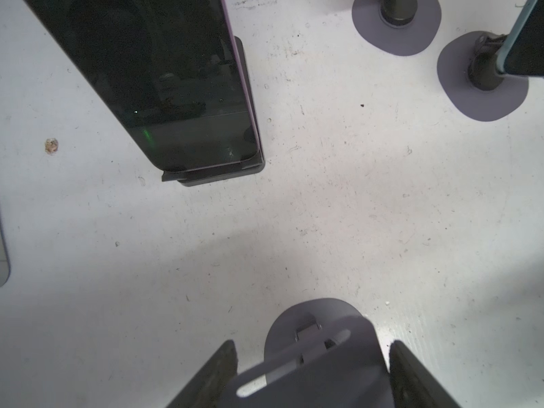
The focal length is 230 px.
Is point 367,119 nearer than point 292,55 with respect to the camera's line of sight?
Yes

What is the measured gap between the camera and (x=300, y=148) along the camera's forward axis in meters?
0.201

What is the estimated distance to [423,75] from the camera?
206mm

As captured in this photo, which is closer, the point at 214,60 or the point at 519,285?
the point at 214,60

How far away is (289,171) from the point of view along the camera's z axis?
197 millimetres

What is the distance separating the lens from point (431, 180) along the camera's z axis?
0.182 m

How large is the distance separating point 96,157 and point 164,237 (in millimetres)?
86

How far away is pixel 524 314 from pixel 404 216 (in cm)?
12.0

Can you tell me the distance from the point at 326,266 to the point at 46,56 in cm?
29.1

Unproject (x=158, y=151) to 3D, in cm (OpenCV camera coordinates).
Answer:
(-7.2, -3.1, 16.6)

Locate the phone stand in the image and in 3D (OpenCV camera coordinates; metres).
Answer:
(308, 310), at (0.029, 0.077, 0.169)

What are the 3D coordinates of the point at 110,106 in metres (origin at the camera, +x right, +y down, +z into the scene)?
(-0.083, -0.047, 0.140)

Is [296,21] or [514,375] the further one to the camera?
[296,21]

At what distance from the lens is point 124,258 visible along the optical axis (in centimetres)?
19.4

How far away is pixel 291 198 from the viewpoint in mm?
191

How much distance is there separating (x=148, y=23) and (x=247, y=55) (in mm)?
129

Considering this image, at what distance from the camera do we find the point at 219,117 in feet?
0.495

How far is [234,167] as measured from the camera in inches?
7.33
